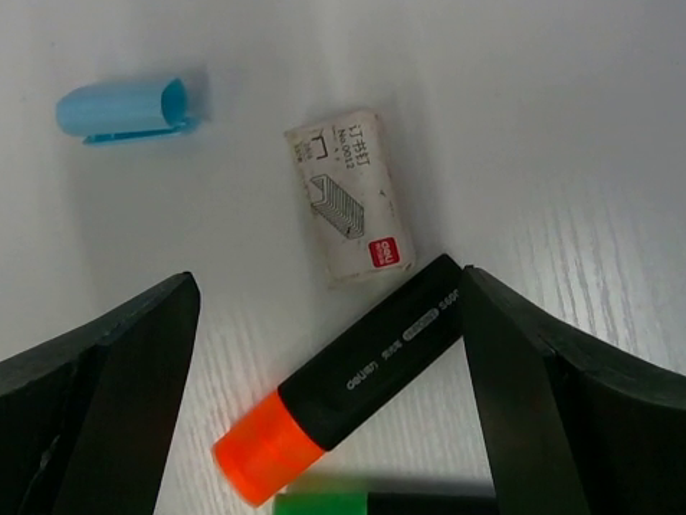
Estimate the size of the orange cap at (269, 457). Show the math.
Real span ≈ 2.6 cm
Opposite edges: (241, 420), (289, 483)
Apparent span = √((289 - 241)² + (483 - 420)²) = 79 px
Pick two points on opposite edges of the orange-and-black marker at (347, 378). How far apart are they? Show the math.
Real span ≈ 2.5 cm
Opposite edges: (323, 350), (374, 410)
Apparent span = √((374 - 323)² + (410 - 350)²) = 79 px
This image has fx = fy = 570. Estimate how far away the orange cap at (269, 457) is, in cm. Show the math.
Depth = focal length × real span / apparent span = 570 × 2.6 / 79 = 18.8 cm
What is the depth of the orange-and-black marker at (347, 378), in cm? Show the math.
Depth = focal length × real span / apparent span = 570 × 2.5 / 79 = 18.0 cm
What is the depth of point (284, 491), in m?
0.198
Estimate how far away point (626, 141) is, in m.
0.180
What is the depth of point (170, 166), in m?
0.202
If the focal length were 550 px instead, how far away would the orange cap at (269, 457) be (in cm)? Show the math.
Depth = focal length × real span / apparent span = 550 × 2.6 / 79 = 18.1 cm
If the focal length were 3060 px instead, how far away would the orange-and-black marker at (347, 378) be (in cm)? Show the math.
Depth = focal length × real span / apparent span = 3060 × 2.5 / 79 = 96.8 cm
